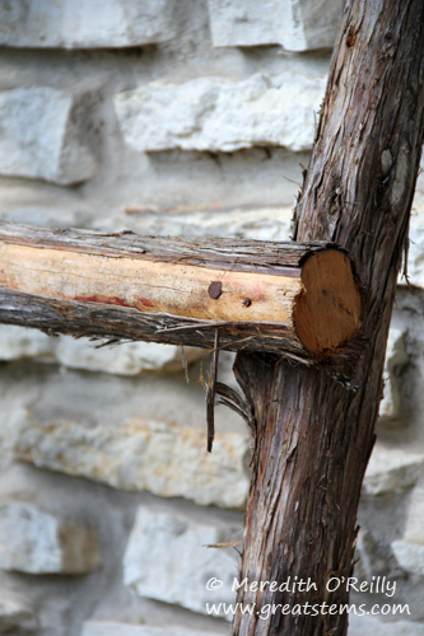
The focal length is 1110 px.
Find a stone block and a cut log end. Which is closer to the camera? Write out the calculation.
Stone block: pixel (224, 113), depth ≈ 138.4 cm
Cut log end: pixel (327, 303), depth ≈ 102.3 cm
Depths: 102.3 < 138.4
Closer to the camera: cut log end
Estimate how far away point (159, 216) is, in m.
1.452
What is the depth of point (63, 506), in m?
1.558
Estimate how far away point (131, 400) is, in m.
1.516
